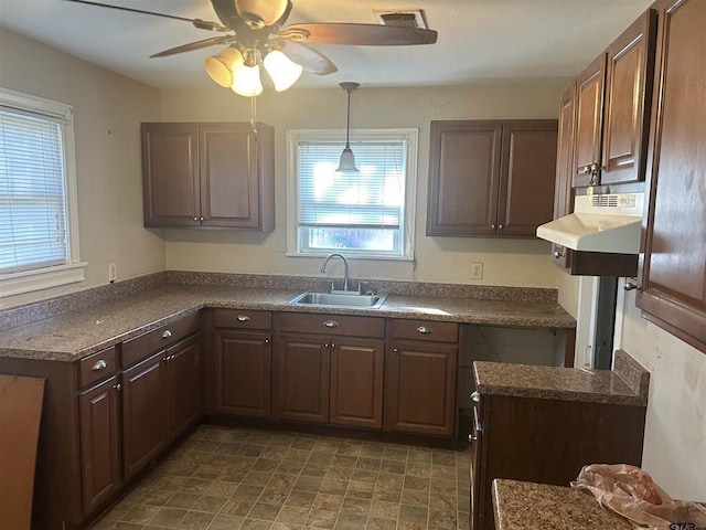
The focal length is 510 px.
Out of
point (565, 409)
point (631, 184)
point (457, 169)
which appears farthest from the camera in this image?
point (457, 169)

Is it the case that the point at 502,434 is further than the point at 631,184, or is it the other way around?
the point at 502,434

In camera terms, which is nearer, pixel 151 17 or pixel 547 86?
pixel 151 17

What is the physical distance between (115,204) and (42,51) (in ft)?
3.26

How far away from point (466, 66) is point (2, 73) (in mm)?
2431

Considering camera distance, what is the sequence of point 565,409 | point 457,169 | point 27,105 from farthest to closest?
point 457,169, point 27,105, point 565,409

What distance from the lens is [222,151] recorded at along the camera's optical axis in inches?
138

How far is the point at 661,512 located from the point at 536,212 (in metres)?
2.20

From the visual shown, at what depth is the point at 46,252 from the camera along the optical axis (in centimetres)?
280

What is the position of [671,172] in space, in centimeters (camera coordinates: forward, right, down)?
(120, 75, -22)

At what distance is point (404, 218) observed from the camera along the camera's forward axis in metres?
3.64

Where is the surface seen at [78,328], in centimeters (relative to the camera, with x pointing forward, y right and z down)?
(255, -137, 32)

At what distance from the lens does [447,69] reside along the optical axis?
3055 millimetres

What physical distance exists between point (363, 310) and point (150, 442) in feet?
4.59

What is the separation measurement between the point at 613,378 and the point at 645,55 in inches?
49.2

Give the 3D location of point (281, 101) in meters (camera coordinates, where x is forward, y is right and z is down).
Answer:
(3.69, -0.51, -1.18)

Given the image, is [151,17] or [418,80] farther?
[418,80]

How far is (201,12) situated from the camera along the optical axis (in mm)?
2143

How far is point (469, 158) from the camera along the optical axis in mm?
3244

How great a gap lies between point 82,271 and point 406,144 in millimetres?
2243

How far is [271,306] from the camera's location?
3.25 metres

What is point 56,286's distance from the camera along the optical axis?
285cm

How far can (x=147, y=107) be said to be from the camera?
3660mm
